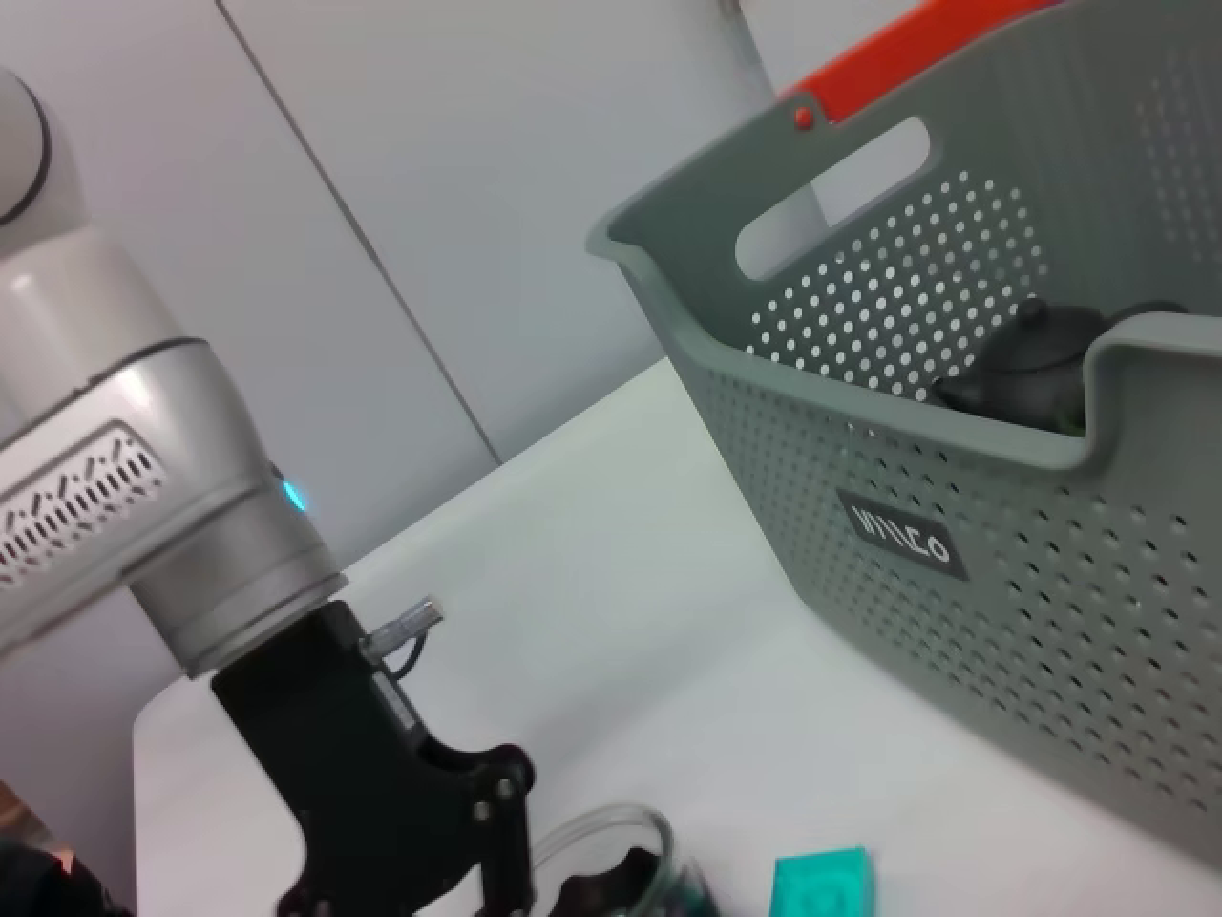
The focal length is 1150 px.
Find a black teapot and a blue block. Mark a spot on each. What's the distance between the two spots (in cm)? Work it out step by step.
Black teapot: pixel (1024, 377), depth ~ 50.6 cm
Blue block: pixel (821, 883), depth ~ 37.9 cm
Gap across the image ~ 20.6 cm
Depth gap = 50.6 - 37.9 = 12.7 cm
Distance = sqrt(gap across the image**2 + depth gap**2) = sqrt(20.6**2 + 12.7**2) = 24.2 cm
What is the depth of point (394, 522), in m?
0.86
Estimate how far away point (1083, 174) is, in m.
0.55
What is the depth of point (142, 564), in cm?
32.8
